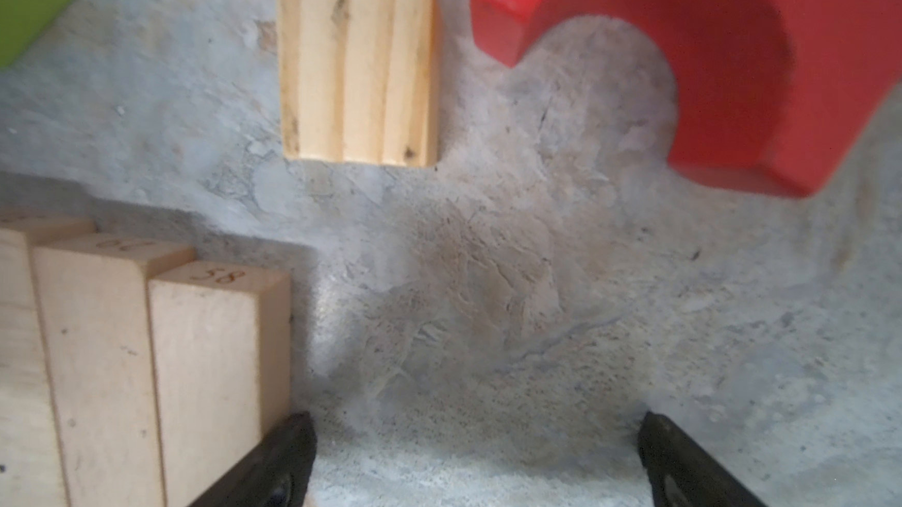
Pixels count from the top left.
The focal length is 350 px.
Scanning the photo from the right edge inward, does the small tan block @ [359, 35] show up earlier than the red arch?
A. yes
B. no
B
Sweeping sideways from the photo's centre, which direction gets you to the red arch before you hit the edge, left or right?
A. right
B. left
A
